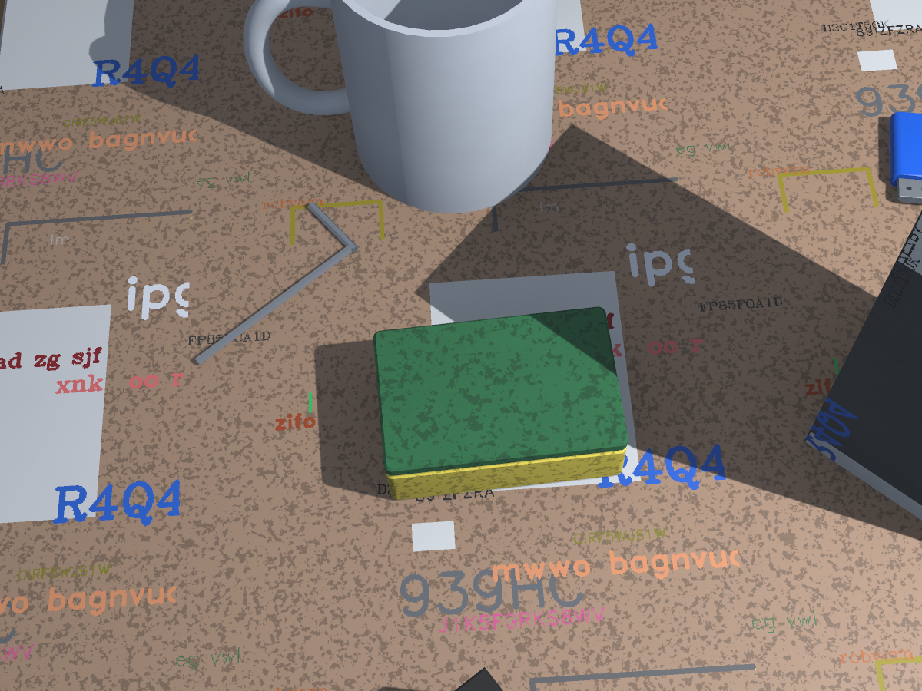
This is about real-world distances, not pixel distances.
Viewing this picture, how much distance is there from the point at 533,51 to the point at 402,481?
163 mm

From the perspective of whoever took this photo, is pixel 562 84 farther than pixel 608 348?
Yes

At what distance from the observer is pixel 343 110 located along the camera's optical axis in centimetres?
54.1

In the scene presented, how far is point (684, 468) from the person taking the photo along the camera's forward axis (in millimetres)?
492

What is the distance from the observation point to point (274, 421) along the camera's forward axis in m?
0.507

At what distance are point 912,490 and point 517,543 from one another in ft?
0.466

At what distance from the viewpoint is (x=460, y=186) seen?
1.736 feet

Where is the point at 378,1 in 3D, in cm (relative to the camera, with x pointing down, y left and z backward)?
(-14.0, 3.4, -53.3)

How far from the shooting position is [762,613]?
46.6cm

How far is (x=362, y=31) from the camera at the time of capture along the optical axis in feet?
1.513

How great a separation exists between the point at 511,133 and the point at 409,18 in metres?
0.082

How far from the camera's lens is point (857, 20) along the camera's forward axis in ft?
1.922

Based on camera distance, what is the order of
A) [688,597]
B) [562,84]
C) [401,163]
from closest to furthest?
1. [688,597]
2. [401,163]
3. [562,84]

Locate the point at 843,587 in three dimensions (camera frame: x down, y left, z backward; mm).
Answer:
(87, -137, -469)

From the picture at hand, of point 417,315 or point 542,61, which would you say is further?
point 417,315

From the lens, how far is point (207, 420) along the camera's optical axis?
50.8cm

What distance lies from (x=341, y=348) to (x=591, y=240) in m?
0.111
